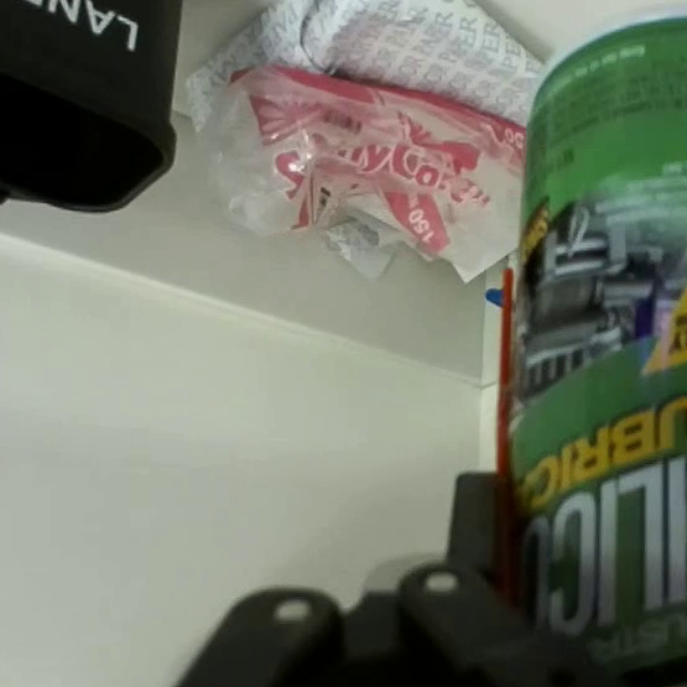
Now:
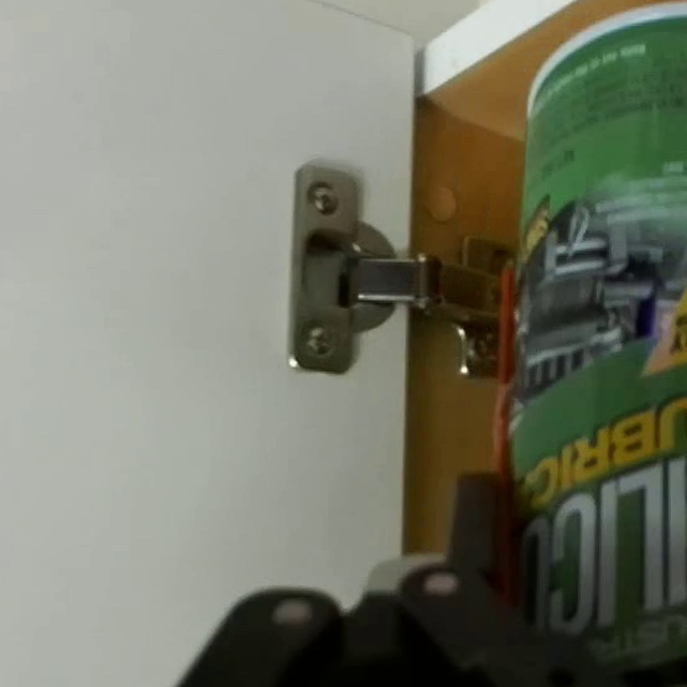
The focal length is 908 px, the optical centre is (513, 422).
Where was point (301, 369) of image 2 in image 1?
out of view
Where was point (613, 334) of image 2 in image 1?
moved
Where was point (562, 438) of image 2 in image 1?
moved
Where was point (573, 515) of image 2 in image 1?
moved
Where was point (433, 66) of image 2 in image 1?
out of view
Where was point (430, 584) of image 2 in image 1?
on the gripper
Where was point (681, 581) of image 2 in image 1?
moved
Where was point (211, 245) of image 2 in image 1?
out of view
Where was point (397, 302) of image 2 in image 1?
out of view
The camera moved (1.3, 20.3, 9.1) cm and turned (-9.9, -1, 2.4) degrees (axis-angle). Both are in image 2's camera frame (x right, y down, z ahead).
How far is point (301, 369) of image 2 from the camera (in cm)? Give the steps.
Match in image 1: out of view, so can't triangulate
Depth ≈ 27.7 cm
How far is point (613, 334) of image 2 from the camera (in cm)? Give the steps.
Match in image 1: it moved, so can't triangulate
Depth ≈ 14.7 cm
